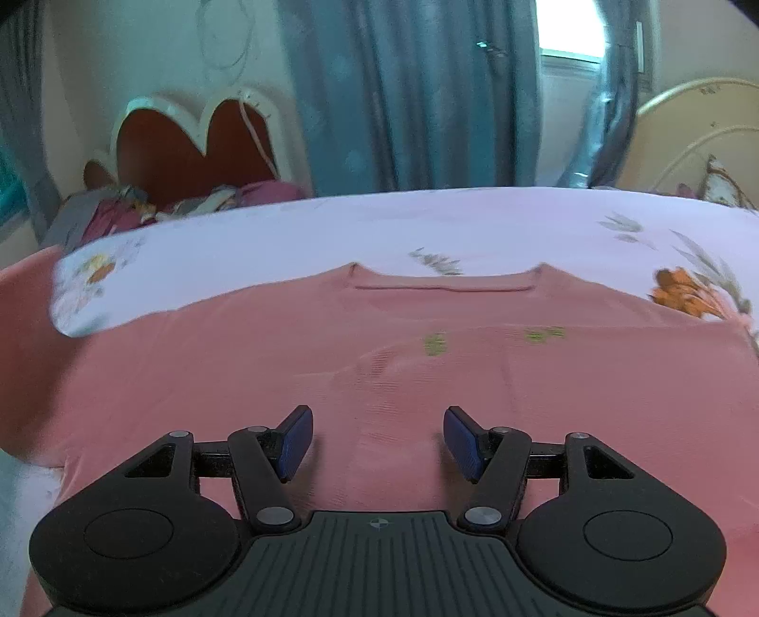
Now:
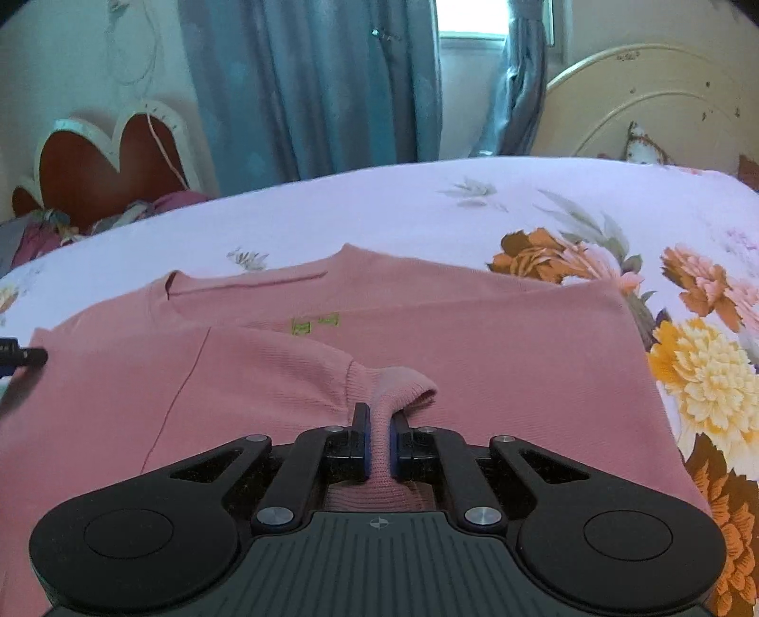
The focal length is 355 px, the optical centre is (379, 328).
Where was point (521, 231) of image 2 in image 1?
[666, 269]
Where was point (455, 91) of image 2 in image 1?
[552, 110]
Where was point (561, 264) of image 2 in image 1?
[700, 302]
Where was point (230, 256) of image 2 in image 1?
[414, 256]
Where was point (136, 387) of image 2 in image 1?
[353, 383]
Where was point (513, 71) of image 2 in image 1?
[608, 97]
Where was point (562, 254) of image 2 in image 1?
[699, 293]
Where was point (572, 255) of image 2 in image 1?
[705, 294]
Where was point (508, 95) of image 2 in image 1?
[603, 119]
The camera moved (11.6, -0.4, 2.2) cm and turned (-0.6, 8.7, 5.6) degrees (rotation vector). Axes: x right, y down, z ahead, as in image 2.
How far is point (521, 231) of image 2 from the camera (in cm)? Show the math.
In image 1: (666, 269)
Lens distortion: too large to triangulate
Depth by eye ≈ 28.4 cm
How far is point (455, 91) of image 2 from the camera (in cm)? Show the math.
In image 1: (552, 110)
Lens distortion: too large to triangulate
Depth by eye ≈ 100.9 cm
